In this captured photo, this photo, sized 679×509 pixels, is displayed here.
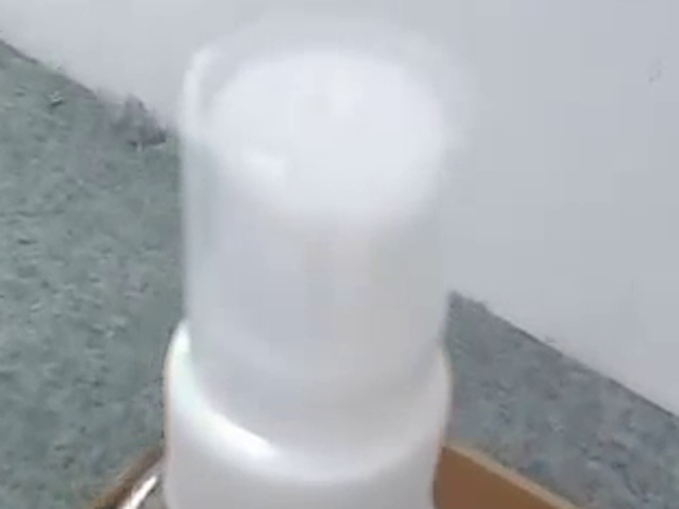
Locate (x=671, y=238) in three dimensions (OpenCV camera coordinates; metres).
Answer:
(0.133, -0.006, 0.408)

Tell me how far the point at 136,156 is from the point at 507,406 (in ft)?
0.772

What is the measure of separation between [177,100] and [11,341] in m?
0.194

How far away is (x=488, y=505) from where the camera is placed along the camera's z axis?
31.2cm

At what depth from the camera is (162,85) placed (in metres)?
0.534

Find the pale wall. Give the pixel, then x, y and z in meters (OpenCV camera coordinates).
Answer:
(624, 42), at (0.107, -0.079, 0.389)

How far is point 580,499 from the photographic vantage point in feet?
1.233

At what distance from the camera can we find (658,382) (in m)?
0.433

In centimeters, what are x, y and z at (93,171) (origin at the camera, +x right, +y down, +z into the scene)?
(-12.5, -4.3, 49.3)

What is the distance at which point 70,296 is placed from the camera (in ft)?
1.346

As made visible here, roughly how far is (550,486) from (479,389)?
55mm

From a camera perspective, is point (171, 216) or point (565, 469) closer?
point (565, 469)

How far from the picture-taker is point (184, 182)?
503 mm

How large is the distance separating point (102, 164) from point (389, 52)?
162mm

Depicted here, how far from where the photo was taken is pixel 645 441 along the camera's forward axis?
1.355 ft

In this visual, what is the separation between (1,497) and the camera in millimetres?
317
